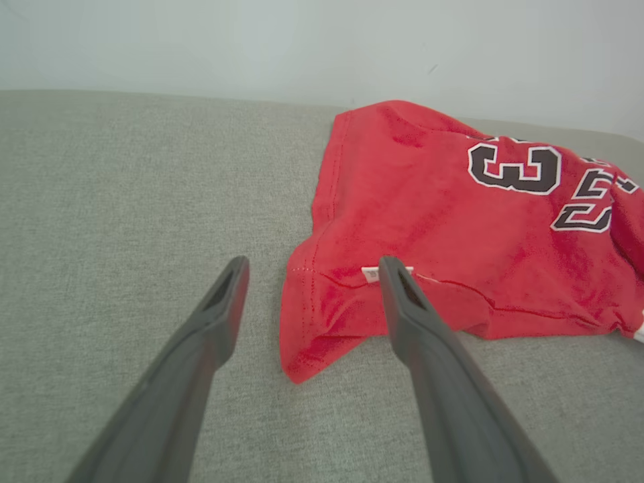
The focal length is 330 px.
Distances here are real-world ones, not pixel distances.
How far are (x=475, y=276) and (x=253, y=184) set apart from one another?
0.16m

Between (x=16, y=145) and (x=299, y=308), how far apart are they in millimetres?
253

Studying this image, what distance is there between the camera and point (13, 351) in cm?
14.8

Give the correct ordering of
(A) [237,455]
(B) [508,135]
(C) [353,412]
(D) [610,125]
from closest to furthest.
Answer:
(A) [237,455] < (C) [353,412] < (B) [508,135] < (D) [610,125]

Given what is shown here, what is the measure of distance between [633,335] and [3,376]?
36.5 centimetres

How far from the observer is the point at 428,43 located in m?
0.48

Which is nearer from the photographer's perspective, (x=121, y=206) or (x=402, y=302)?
(x=402, y=302)

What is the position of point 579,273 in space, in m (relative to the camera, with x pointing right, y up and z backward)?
(0.193, -0.024, -0.250)

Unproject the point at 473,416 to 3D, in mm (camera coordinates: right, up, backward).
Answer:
(26, -30, -57)

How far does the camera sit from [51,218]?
194 mm

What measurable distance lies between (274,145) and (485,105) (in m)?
0.49

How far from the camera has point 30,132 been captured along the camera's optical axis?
9.54 inches

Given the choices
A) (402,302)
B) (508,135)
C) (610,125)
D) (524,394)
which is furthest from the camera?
(610,125)

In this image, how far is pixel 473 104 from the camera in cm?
58.4

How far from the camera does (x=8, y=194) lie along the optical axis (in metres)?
0.20

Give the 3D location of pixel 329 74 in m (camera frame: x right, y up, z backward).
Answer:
(0.009, 0.251, -0.484)

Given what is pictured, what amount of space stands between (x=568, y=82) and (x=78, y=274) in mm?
778

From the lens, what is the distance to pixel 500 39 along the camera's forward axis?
498 millimetres

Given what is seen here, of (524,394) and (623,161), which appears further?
(623,161)

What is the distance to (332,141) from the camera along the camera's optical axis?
0.29 m

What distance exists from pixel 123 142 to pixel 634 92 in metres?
0.90

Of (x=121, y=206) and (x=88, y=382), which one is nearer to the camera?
(x=88, y=382)

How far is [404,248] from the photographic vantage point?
0.694 feet
